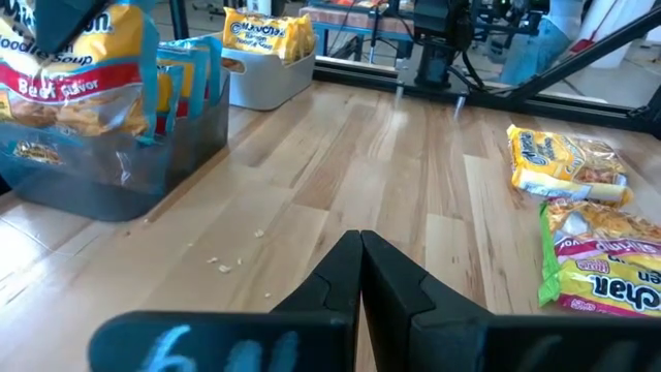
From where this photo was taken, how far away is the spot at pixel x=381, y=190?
It's 34.4 centimetres away.

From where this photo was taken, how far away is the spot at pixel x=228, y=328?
It's 3.4 centimetres away.

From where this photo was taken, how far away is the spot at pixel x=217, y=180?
It's 33.5 centimetres away.

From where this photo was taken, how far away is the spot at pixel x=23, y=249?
It's 24.0 centimetres away.

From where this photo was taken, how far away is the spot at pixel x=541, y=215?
It's 30.1 centimetres away.

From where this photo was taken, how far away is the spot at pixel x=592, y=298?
It's 22.7 centimetres away.

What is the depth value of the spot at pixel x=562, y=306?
The camera is 23.8 centimetres from the spot at pixel x=562, y=306.

